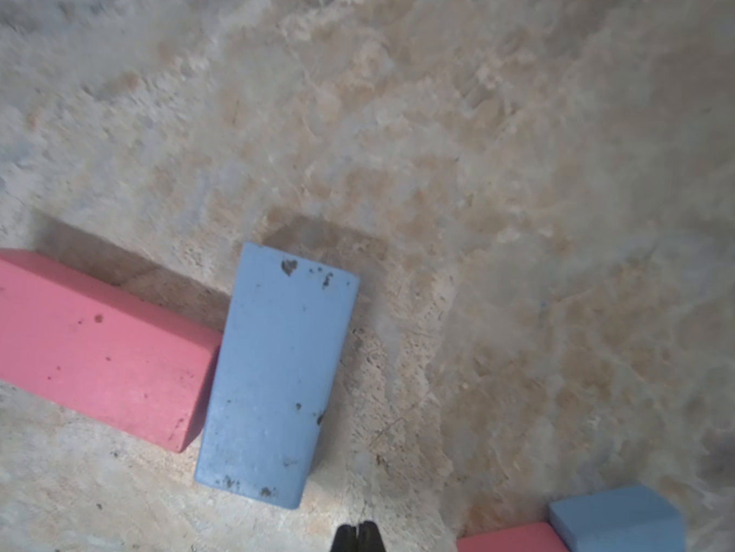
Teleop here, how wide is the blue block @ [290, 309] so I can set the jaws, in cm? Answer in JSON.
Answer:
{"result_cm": 2.8}
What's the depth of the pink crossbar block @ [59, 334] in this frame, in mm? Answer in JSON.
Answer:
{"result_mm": 90}
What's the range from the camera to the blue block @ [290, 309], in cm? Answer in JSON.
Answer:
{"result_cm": 8.8}
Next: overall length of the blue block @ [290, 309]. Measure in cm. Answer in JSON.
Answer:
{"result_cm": 5.9}
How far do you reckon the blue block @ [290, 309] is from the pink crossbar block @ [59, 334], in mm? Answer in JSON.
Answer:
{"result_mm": 58}
